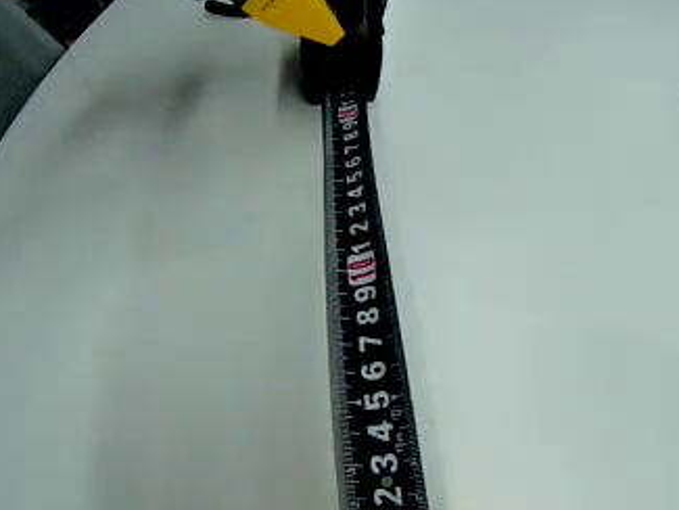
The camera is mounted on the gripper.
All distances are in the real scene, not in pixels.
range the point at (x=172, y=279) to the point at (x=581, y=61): 30.3 cm
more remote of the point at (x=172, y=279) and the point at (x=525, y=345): the point at (x=172, y=279)
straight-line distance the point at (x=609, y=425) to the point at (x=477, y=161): 13.4 cm
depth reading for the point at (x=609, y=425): 12.5 cm
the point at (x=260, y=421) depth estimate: 14.0 cm
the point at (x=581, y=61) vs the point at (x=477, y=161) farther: the point at (x=581, y=61)
